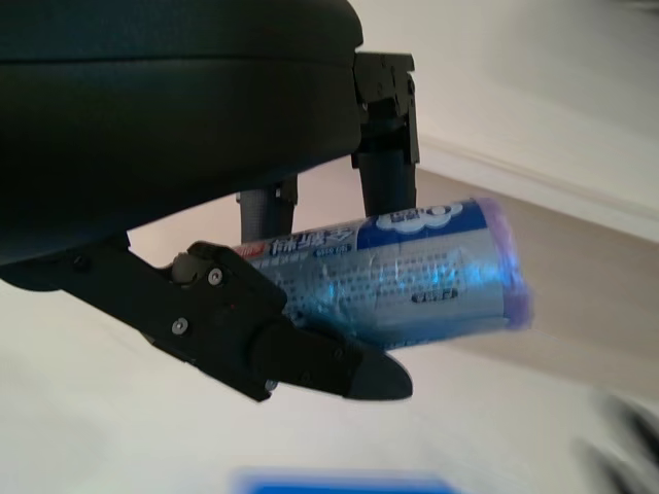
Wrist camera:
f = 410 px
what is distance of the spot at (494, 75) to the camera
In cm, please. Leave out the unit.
44.4
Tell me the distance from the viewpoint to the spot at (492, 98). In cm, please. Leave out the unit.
45.1
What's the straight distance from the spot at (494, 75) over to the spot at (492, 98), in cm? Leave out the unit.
2.4
